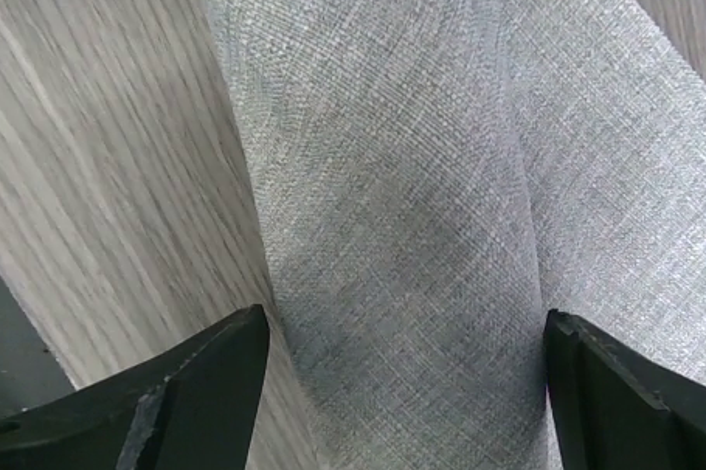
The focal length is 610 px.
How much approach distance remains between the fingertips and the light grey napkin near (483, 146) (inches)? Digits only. 0.6
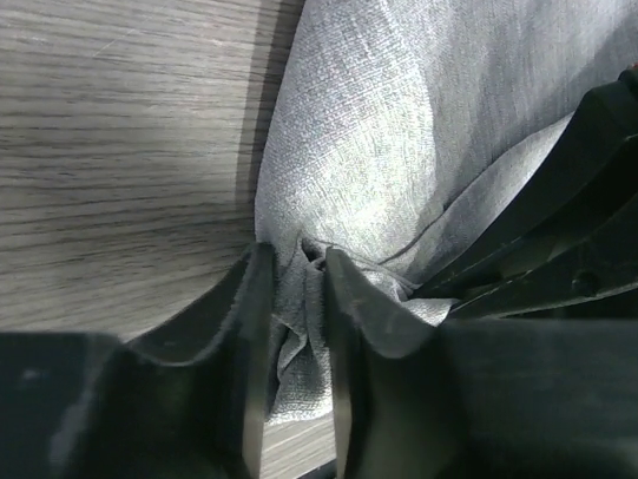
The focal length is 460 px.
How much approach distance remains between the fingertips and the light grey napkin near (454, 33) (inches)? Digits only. 3.1
